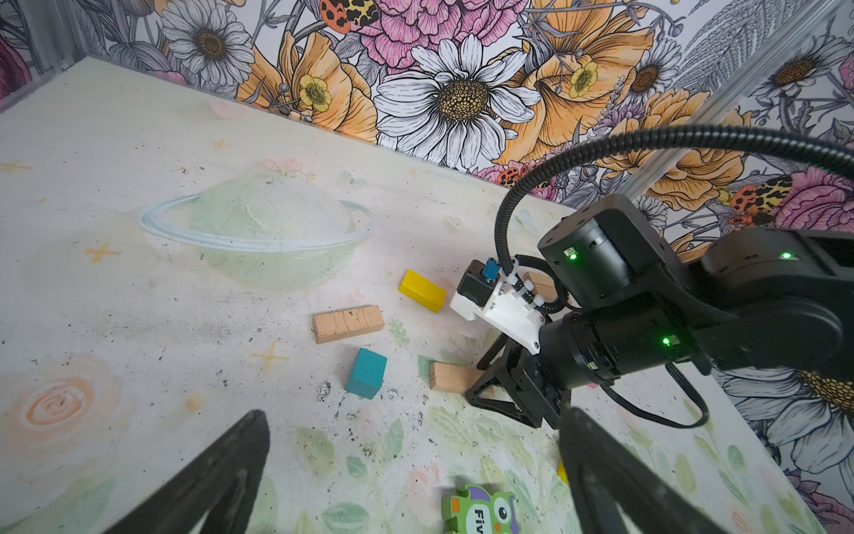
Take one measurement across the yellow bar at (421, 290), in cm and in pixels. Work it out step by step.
Physical span ≈ 6.2 cm
Endpoints: (403, 279), (444, 304)
Span in the image = √((444 - 403)² + (304 - 279)²) = 48 px
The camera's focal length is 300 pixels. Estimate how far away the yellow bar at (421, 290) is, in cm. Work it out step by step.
Distance from the camera = focal length · physical span / span in the image = 300 · 6.2 / 48 = 38.8 cm
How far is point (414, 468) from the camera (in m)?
0.28
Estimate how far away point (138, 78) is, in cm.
46.0
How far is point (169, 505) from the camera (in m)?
0.06
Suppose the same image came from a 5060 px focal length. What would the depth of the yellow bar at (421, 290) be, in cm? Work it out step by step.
Distance from the camera = focal length · physical span / span in the image = 5060 · 6.2 / 48 = 653.6 cm
